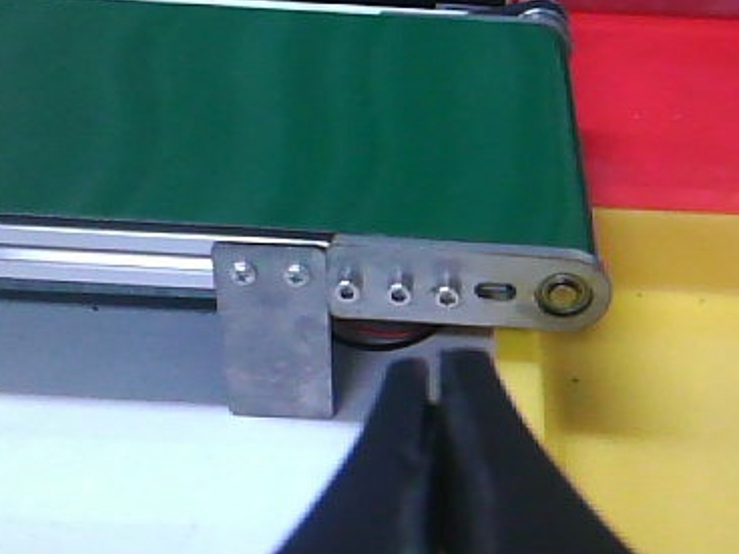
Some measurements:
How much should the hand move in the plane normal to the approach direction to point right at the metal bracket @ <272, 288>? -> Left by 0.049 m and down by 0.066 m.
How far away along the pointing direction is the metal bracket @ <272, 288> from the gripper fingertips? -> 0.163 m.
